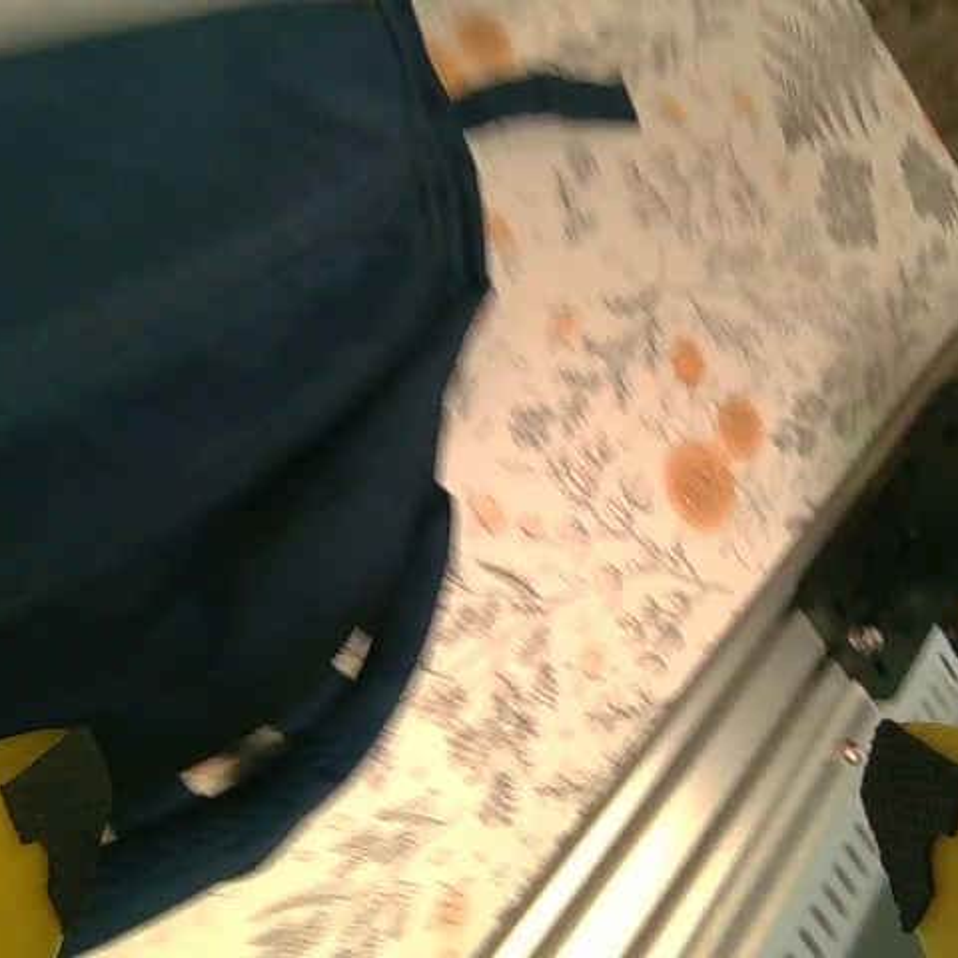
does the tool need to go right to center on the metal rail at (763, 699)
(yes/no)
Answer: yes
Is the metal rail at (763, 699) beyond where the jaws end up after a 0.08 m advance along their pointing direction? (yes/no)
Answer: yes
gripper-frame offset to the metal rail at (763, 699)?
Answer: right 0.121 m / down 0.153 m / forward 0.184 m
